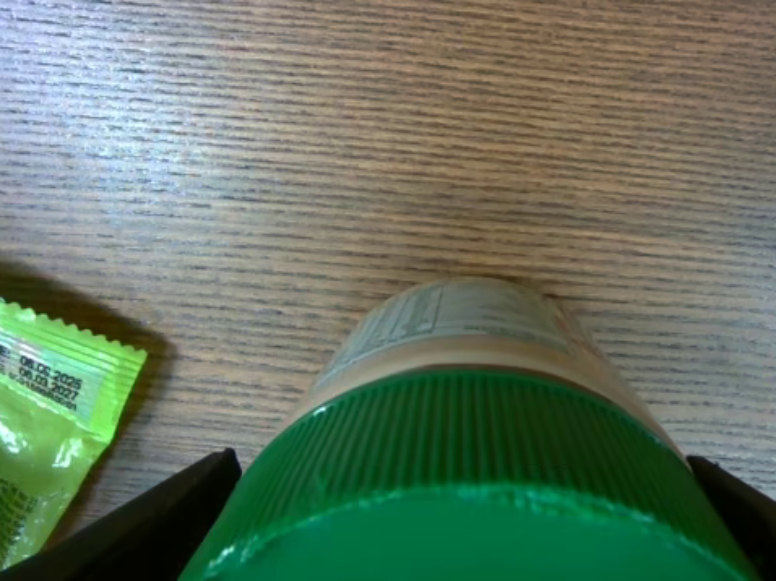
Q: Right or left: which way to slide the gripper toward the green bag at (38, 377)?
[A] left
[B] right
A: [A] left
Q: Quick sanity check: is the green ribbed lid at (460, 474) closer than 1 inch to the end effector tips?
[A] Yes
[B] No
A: [B] No
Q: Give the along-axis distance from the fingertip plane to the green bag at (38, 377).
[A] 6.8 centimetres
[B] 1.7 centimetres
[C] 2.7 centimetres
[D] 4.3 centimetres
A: [C] 2.7 centimetres
